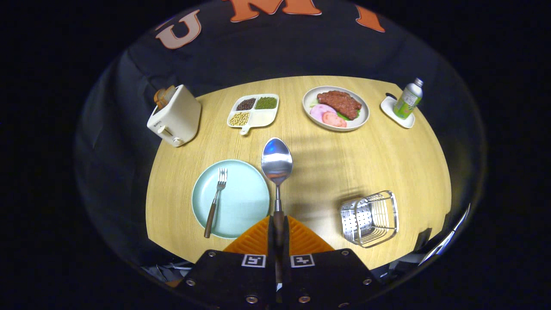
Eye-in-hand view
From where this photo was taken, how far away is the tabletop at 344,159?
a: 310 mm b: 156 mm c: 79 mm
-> a
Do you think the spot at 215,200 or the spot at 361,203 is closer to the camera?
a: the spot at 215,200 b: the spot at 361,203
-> b
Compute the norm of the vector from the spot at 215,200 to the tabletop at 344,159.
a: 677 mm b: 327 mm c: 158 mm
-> b
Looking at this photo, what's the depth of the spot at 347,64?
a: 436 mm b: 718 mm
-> a
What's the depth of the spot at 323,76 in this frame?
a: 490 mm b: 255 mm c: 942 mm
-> a
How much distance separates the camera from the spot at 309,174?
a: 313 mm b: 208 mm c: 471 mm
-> a
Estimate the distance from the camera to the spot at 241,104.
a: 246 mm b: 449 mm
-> b
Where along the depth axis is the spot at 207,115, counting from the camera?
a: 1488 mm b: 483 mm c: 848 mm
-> b
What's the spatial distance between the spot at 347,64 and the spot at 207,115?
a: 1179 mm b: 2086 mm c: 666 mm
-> c
